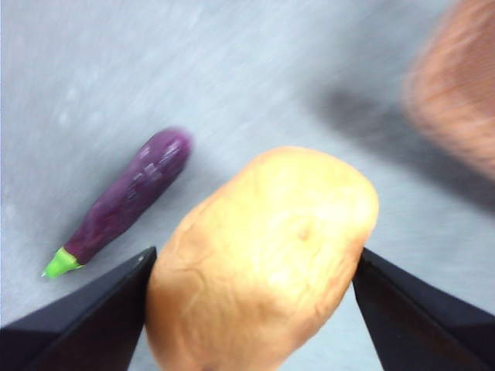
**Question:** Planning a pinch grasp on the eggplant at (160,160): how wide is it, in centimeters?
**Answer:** Something like 3.6 cm.

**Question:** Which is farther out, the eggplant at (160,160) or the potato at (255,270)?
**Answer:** The eggplant is further away.

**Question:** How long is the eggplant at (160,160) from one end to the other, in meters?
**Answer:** Roughly 0.160 m.

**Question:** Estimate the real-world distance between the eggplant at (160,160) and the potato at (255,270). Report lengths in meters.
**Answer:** Somewhere around 0.245 m.

